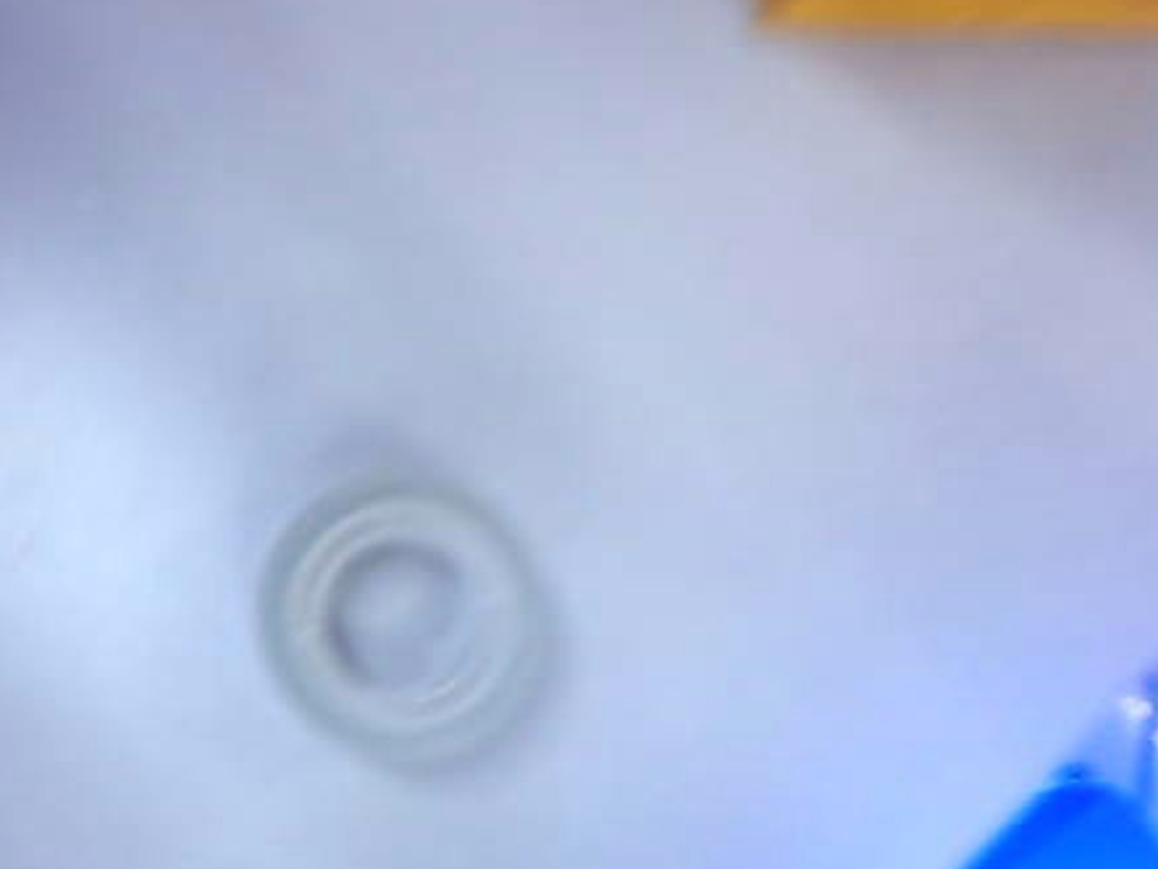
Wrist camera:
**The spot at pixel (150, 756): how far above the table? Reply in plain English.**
Its height is 0.0 centimeters.

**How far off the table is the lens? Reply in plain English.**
It's 20.9 centimeters up.

